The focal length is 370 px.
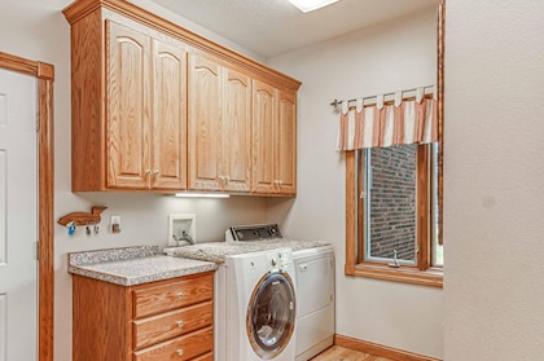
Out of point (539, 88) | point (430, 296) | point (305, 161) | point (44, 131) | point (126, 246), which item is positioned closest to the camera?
point (539, 88)

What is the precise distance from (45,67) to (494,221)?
233cm

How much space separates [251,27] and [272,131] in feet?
2.94

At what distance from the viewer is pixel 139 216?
2.62 metres

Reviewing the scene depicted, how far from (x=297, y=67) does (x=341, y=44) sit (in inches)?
18.6

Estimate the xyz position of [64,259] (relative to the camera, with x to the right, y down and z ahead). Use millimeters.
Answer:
(-1281, 486, 2140)

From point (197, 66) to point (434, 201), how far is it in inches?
83.9

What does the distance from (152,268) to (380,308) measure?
202 cm

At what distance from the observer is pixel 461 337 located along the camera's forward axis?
3.02 feet

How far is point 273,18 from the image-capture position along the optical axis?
10.3 ft

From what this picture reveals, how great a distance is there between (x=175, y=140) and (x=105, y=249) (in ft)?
2.85

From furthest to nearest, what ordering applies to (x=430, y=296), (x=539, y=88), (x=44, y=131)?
(x=430, y=296) > (x=44, y=131) > (x=539, y=88)

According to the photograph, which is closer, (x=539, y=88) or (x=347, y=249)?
(x=539, y=88)

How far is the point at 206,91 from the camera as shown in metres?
2.77

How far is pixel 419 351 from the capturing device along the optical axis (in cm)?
303

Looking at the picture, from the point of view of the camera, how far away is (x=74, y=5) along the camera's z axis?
2.17m

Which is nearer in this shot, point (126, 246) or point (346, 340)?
point (126, 246)

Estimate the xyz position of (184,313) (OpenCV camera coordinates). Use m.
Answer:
(-0.53, 0.80, 2.15)

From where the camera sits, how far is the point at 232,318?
228cm

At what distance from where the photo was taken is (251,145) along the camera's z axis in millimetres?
3185

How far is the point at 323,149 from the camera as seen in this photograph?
11.8ft

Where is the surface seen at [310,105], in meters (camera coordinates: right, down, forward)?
(0.35, -0.71, 3.70)

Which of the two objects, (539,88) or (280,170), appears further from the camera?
(280,170)
